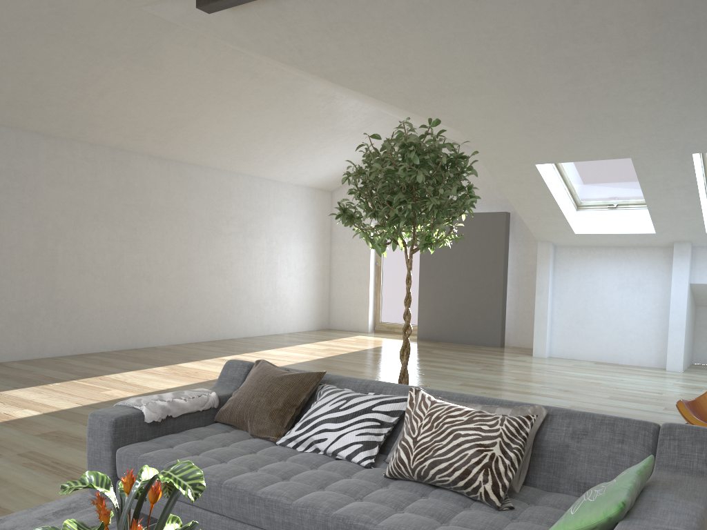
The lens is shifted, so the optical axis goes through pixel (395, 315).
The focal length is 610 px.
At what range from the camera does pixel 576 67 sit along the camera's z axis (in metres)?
5.35

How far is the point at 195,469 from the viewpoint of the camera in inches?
50.8

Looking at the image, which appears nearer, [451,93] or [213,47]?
[451,93]

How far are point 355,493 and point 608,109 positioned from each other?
490 centimetres

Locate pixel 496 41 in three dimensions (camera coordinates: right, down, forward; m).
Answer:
(0.86, -2.36, 5.27)

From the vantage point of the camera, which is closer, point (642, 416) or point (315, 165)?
point (642, 416)

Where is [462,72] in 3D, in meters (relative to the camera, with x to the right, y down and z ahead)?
(0.62, -2.29, 5.75)

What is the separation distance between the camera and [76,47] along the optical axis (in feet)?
20.4

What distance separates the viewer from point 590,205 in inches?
331

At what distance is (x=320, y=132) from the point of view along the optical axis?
379 inches

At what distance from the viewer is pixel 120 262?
27.9 ft

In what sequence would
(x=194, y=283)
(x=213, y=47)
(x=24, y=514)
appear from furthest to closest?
1. (x=194, y=283)
2. (x=213, y=47)
3. (x=24, y=514)

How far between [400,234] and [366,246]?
8568mm

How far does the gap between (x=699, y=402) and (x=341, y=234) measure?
914 cm

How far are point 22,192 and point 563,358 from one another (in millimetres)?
7473

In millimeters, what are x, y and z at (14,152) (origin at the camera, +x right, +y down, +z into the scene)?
(-4516, -1937, 7249)

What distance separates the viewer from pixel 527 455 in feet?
7.83

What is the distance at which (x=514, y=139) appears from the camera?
6.64 m

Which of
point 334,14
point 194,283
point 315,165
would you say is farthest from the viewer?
point 315,165

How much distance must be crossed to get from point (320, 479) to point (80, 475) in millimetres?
1927

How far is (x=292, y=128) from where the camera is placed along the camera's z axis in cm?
923

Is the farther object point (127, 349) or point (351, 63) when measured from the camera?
point (127, 349)

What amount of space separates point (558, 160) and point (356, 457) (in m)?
5.25
